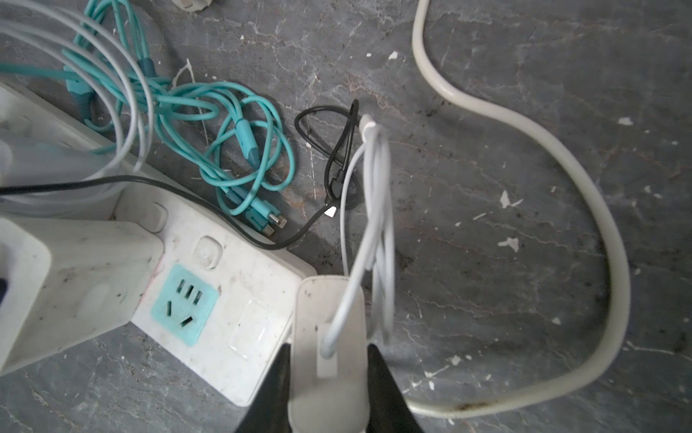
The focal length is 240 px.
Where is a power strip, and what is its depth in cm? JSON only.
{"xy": [256, 278], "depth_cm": 13.5}
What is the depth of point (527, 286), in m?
0.141
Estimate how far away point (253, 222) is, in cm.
16.3
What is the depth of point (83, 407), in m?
0.183
